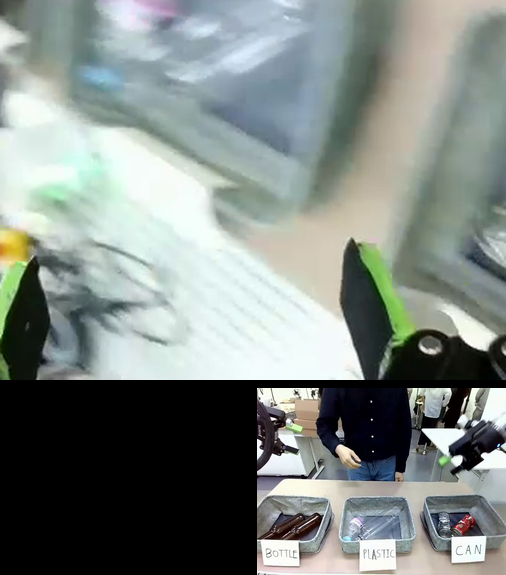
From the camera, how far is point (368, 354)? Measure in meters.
0.126 m
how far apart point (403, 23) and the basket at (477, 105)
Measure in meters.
0.095 m
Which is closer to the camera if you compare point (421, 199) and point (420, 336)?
point (420, 336)
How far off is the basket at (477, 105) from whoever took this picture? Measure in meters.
0.360 m
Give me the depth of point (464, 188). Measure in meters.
0.398 m
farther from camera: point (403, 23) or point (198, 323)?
point (198, 323)
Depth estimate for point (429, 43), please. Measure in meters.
0.405 m
